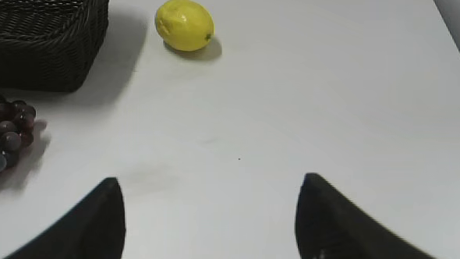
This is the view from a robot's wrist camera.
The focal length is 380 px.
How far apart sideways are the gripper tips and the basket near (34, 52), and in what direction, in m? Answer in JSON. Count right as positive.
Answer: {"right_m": -0.180}
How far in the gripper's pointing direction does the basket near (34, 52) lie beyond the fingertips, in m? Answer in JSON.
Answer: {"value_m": 0.308}
